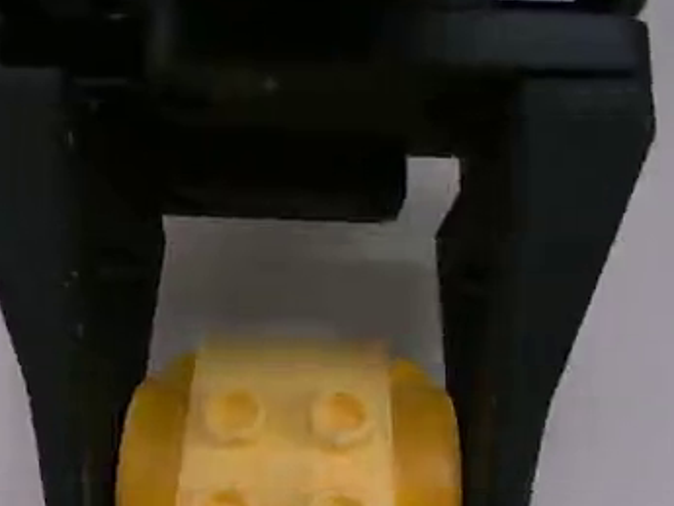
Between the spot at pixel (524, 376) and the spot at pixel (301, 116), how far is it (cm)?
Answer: 5.1 cm
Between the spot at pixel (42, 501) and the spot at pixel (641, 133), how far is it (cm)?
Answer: 12.1 cm
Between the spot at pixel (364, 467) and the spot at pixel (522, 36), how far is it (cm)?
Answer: 6.3 cm
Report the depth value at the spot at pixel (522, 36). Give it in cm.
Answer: 10.2 cm
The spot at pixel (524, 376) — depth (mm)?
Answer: 104 mm
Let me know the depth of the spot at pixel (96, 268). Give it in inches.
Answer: 4.3 in
